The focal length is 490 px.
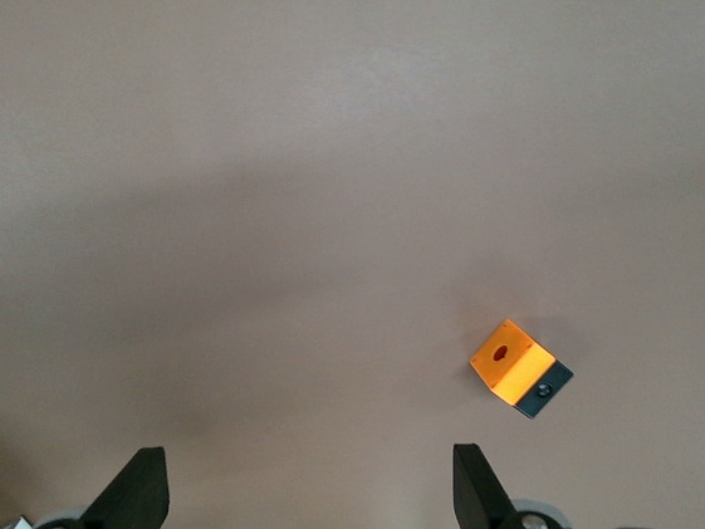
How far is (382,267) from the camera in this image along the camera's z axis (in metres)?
0.558

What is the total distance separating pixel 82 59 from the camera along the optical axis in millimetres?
468

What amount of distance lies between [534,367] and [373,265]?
207mm

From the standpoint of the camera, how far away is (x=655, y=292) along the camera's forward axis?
604 millimetres

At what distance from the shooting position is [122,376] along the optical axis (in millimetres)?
560

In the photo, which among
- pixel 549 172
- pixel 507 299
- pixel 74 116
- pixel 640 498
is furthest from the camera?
pixel 640 498

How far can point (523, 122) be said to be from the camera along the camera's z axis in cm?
53.1

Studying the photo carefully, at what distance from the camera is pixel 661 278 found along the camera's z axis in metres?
0.600

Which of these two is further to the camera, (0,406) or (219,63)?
(0,406)

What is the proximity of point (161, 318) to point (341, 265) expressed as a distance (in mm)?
213

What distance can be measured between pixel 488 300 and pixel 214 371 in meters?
0.337

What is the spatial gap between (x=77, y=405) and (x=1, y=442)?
0.346 ft

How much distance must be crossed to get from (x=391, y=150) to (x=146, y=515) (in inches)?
17.57

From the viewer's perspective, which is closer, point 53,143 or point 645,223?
point 53,143

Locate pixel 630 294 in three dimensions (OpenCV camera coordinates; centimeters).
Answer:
(34.2, 3.7, 60.1)

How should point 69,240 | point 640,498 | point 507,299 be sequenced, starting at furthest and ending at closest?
point 640,498 → point 507,299 → point 69,240

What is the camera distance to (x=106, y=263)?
52.3cm

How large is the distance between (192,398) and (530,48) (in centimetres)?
54.5

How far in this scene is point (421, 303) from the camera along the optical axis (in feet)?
1.886

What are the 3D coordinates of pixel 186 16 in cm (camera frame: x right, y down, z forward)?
(-16.0, -23.9, 46.8)

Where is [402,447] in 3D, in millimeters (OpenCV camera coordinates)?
(65, 239, 627)

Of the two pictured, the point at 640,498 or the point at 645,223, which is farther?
the point at 640,498

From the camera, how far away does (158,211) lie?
515 millimetres
